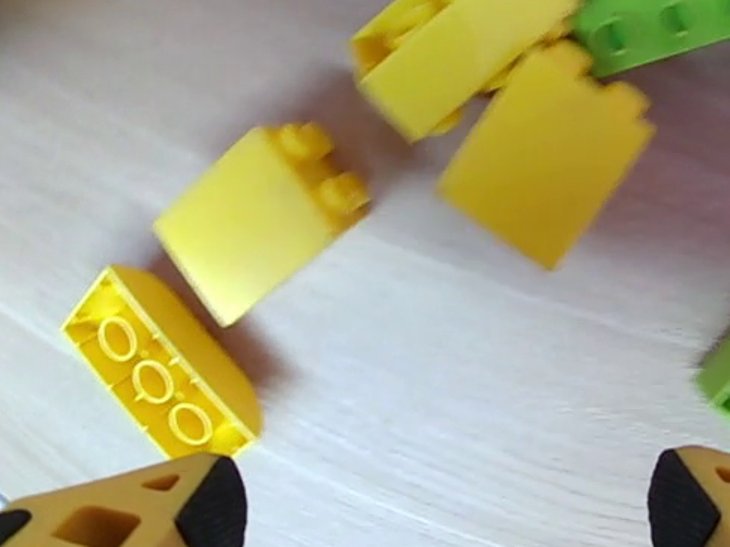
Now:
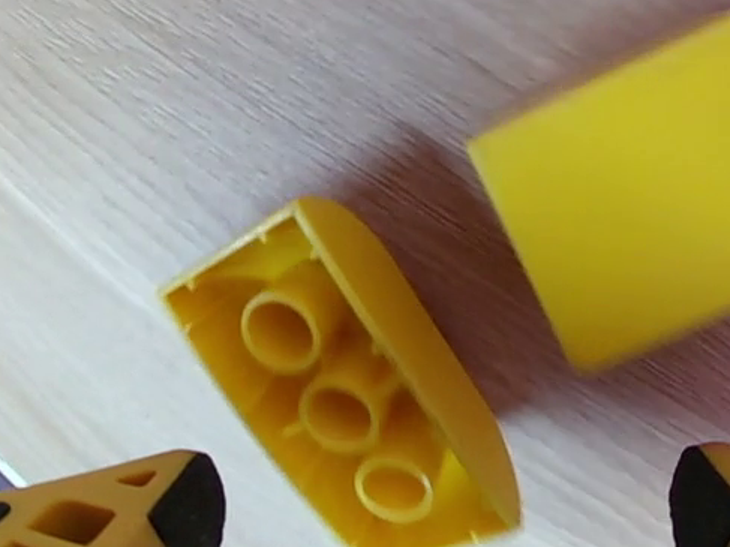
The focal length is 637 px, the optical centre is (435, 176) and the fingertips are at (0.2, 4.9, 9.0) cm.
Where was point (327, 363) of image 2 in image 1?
[142, 352]
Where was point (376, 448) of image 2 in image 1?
[176, 400]
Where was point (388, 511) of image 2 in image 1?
[191, 439]
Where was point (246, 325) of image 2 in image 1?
[102, 338]
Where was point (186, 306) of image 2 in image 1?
[75, 333]
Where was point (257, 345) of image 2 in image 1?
[109, 348]
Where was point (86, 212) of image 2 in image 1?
[31, 303]
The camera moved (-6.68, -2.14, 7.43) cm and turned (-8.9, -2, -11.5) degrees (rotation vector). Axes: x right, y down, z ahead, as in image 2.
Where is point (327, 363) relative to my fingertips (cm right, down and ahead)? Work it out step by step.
In image 1: (142, 352)
Lens distortion: too large to triangulate
Depth: about 9.4 cm
Right of the camera: about -1.7 cm
Down from the camera: about 2.9 cm
From the fingertips = (right, down, depth) - fingertips = (-1.7, 2.9, 9.4) - (0.2, 4.9, 9.0) = (-1.9, -2.0, 0.4) cm
Between the fingers? maybe
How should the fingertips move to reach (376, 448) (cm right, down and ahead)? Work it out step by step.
In image 1: (176, 400)
Lens distortion: small
Corrected for the turn = (176, 400) rotated by (8.9, 2, 11.5) degrees = (182, 242)
Parallax in y = 242 - 448 = -206 px
Pixels from centre = 242 - 176 = 66 px
Depth = (focal length * move down - pixels from centre * move ahead) / parallax = (637 * (-2.14) - 66 * 7.43) / (-206) = (-1363.18 - 490.38) / (-206) = -1853.56 / (-206) = 9.0 cm
Right of the camera: about -0.9 cm
Down from the camera: about 4.1 cm
From the fingertips = (right, down, depth) - fingertips = (-0.9, 4.1, 9.0) - (0.2, 4.9, 9.0) = (-1.1, -0.8, 0.0) cm
Between the fingers? yes
